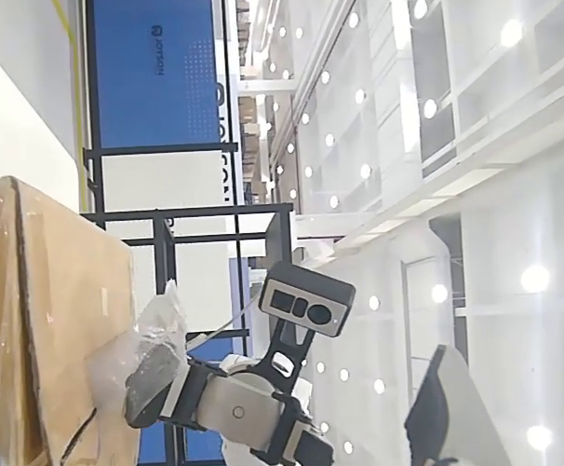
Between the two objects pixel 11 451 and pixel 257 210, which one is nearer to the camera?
pixel 11 451

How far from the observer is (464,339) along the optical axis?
17.136ft

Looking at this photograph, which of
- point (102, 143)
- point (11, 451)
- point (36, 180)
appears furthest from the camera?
point (102, 143)

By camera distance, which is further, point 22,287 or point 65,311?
point 65,311

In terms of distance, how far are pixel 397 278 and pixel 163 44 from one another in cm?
397.0

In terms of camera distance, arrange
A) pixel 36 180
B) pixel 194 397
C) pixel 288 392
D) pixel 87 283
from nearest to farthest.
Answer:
pixel 87 283
pixel 194 397
pixel 288 392
pixel 36 180

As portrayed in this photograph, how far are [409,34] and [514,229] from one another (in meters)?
2.37

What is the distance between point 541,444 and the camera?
4326mm

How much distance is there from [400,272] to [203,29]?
12.362 feet

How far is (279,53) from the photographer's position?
6342mm

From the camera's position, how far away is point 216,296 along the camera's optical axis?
3.26 m

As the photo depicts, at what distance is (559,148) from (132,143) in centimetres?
401.7

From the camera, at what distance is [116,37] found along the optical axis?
3434 millimetres

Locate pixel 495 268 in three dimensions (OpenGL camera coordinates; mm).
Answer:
(2233, -389, -4998)

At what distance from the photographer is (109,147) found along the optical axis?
3.31 metres

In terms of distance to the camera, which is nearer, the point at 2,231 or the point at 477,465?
the point at 477,465

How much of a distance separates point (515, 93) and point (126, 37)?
3.54 metres

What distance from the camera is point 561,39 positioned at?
4.44 metres

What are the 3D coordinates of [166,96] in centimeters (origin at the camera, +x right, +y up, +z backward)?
(-85.2, 99.2, -343.6)

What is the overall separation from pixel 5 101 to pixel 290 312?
0.45m

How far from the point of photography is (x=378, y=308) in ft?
20.17

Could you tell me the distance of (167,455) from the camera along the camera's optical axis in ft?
3.67

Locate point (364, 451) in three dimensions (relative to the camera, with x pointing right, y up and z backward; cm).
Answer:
(118.0, -297.6, -588.5)
